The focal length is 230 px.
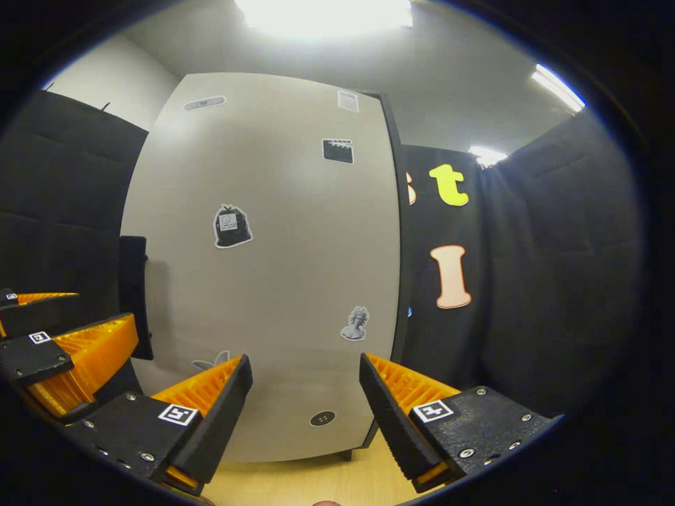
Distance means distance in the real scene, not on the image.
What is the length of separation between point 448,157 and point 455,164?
6.6 centimetres

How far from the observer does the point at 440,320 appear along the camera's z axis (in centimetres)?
81.6

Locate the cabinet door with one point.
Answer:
(273,281)

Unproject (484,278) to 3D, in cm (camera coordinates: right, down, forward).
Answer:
(67.2, 12.3, 84.9)

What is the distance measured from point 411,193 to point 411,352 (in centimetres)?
81.8

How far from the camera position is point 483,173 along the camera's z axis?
1.027 metres

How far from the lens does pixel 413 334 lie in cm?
80.4

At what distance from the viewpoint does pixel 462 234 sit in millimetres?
938

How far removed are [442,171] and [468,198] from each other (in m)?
0.221

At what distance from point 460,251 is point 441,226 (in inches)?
6.26

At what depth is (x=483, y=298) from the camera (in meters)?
0.821

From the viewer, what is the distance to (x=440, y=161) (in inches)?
43.05

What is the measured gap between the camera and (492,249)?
88.1 centimetres

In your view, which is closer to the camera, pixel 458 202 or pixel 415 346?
pixel 415 346

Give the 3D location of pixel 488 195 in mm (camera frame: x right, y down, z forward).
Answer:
(828, -346, 968)

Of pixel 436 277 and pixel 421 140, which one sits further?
pixel 421 140

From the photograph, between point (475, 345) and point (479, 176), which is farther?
point (479, 176)

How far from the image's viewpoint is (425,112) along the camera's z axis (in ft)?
4.081
